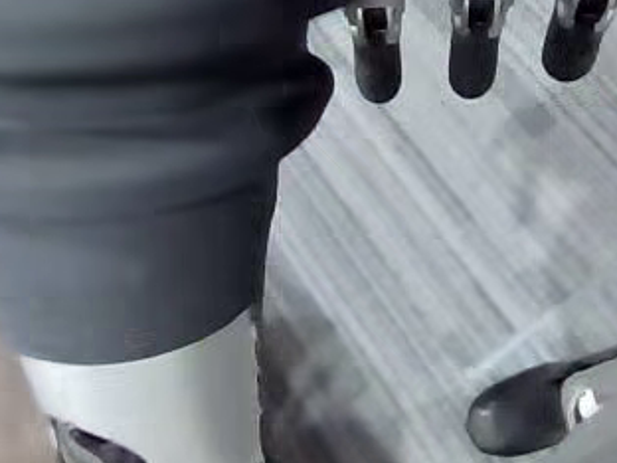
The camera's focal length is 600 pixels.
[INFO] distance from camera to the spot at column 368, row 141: 64.3cm.
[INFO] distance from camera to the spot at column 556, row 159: 55.8cm.
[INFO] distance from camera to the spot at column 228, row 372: 8.4cm.
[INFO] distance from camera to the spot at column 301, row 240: 64.9cm.
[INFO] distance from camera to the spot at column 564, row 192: 54.8cm.
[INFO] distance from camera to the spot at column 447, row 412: 55.1cm.
